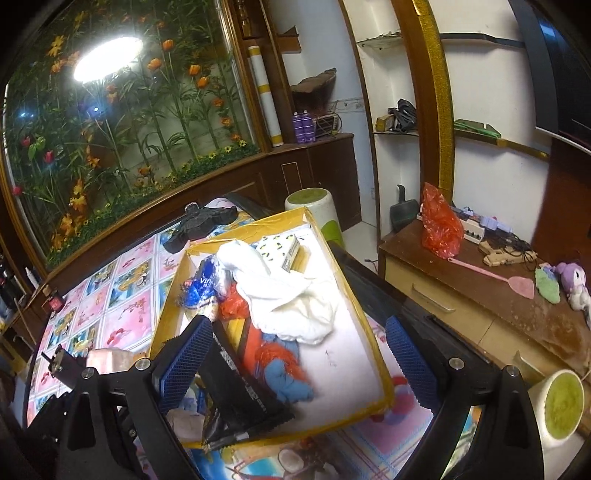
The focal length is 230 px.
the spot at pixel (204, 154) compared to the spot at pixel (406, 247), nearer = the spot at pixel (406, 247)
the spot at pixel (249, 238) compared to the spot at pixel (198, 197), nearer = the spot at pixel (249, 238)
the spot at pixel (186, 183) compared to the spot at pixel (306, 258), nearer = the spot at pixel (306, 258)
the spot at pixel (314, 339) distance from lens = 206 millimeters
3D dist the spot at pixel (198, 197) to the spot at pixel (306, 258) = 1200 millimeters
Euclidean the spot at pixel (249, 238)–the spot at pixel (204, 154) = 1237 millimeters
